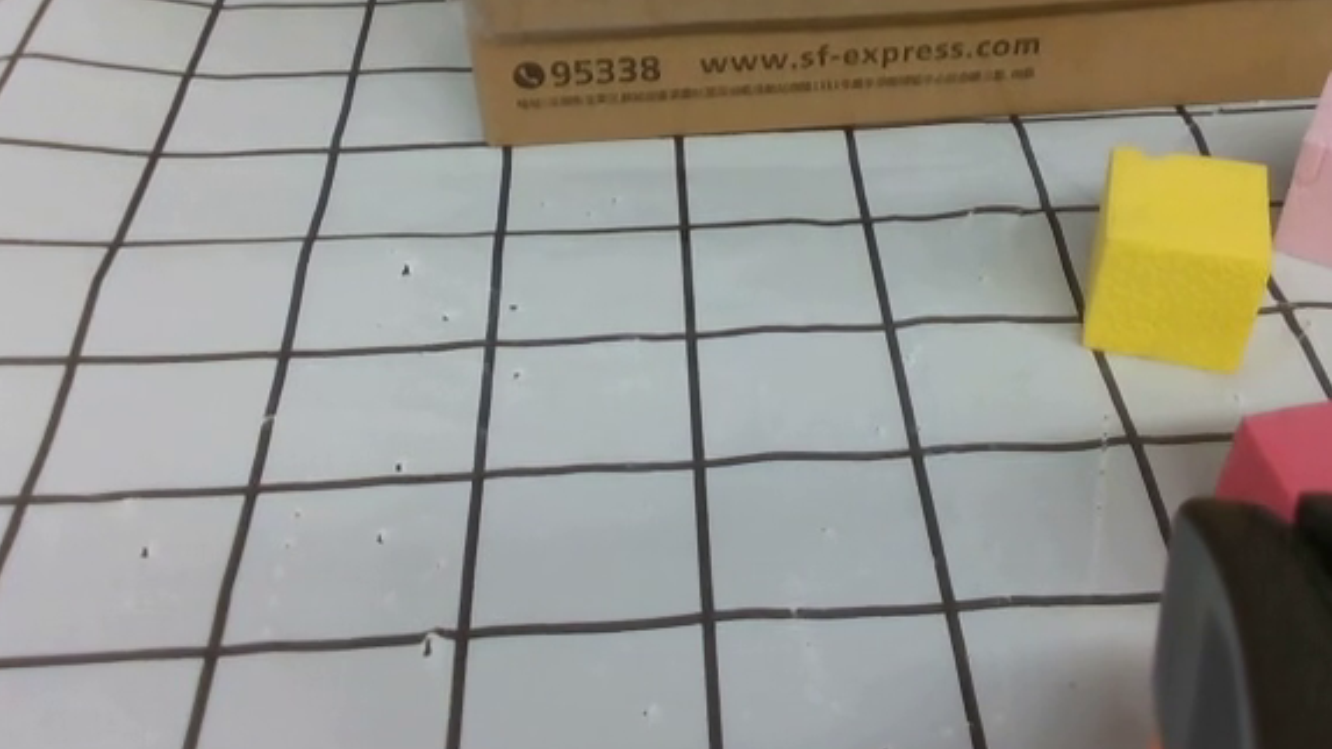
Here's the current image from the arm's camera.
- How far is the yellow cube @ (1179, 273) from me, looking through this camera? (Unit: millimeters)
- 329 mm.
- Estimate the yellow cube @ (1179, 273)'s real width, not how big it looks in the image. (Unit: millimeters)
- 38 mm.
